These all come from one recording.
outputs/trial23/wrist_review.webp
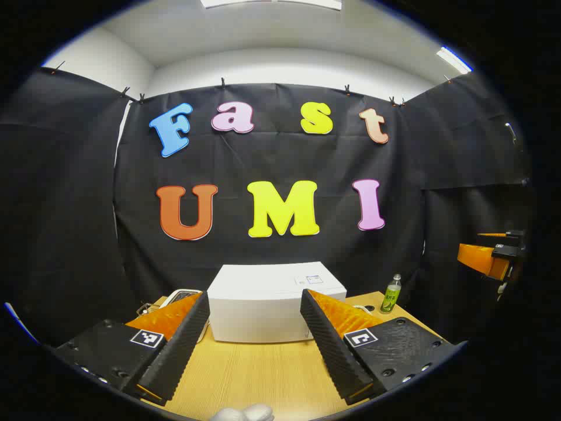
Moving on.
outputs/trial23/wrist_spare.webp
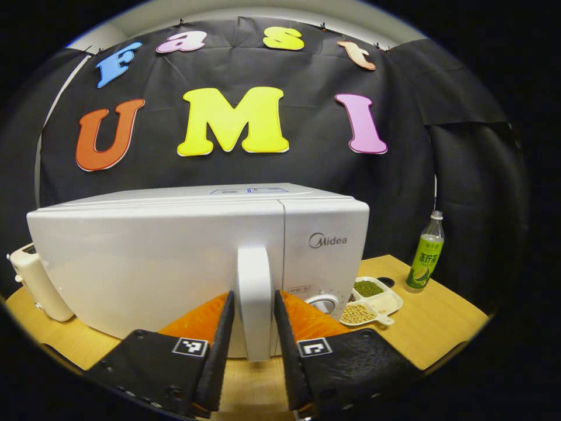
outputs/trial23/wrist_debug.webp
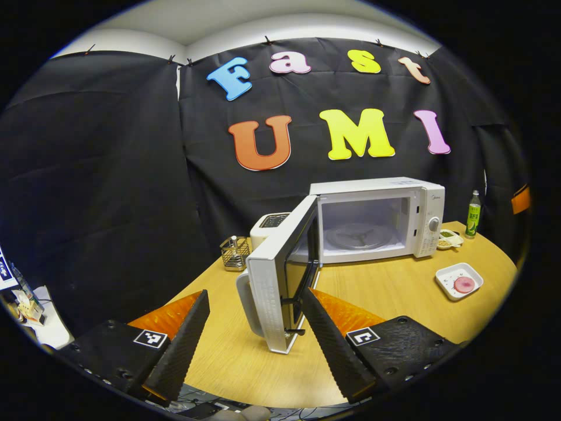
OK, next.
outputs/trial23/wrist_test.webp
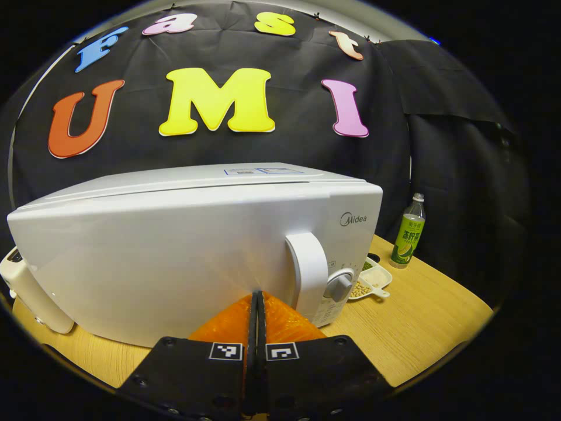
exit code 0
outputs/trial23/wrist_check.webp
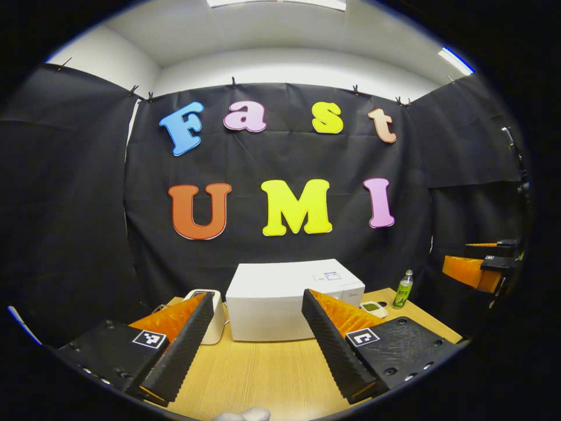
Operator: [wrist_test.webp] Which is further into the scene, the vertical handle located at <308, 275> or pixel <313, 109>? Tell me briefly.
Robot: Looks like pixel <313, 109>.
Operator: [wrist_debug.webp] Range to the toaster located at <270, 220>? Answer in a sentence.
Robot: The camera is 561 mm from the toaster located at <270, 220>.
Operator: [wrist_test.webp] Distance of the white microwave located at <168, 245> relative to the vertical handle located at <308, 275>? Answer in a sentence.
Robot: I'd say 90 mm.
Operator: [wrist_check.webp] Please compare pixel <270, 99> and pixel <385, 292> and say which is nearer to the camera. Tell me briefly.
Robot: Should be pixel <385, 292>.
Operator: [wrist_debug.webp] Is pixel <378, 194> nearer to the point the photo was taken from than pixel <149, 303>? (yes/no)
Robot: Yes
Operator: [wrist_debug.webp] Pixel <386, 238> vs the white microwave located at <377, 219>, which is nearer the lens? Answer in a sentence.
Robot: Pixel <386, 238> is the nearer one.
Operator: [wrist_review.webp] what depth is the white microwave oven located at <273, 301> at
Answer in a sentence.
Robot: It's about 421 mm away.
